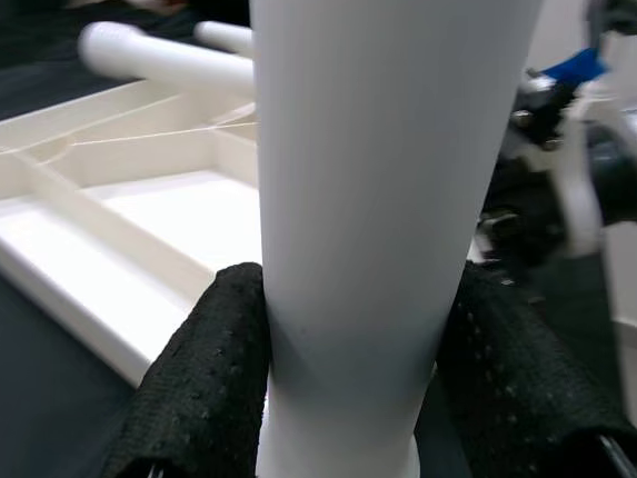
Let me know the depth of the surface at (x=342, y=232).
0.064 m
How far off is the surface at (x=325, y=261) from whoever took this picture?
0.067 m
Pick the farther one: the surface at (x=228, y=357) or the surface at (x=137, y=160).
The surface at (x=137, y=160)
Distance from camera: which is greater, the surface at (x=271, y=72) or the surface at (x=83, y=135)?
The surface at (x=83, y=135)
Give me the depth of the surface at (x=57, y=136).
0.322 m
Length of the straight line joining the surface at (x=57, y=136) and the surface at (x=83, y=135)?
0.018 m
